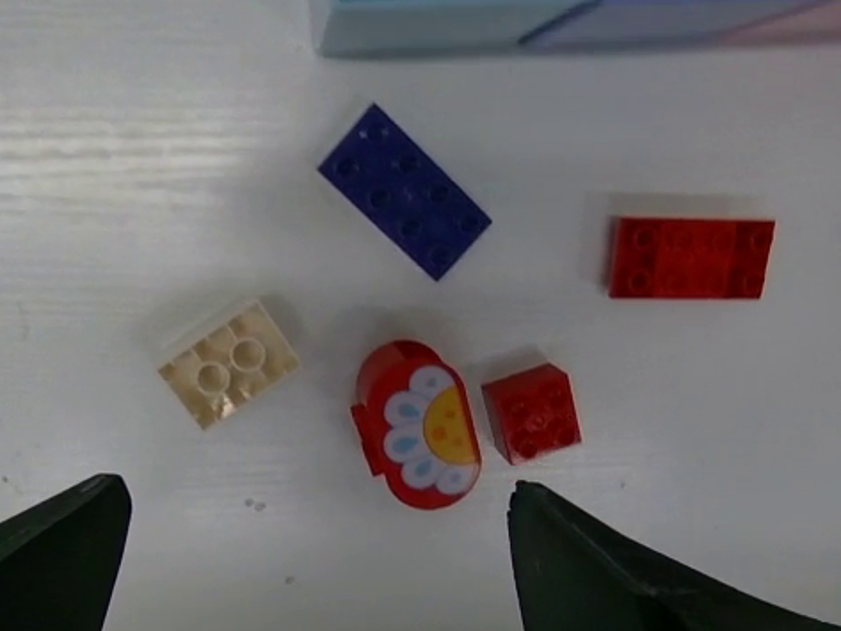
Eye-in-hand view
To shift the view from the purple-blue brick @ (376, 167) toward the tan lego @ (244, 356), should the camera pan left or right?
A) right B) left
B
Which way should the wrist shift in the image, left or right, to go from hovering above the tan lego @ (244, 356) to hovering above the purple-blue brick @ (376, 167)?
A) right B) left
A
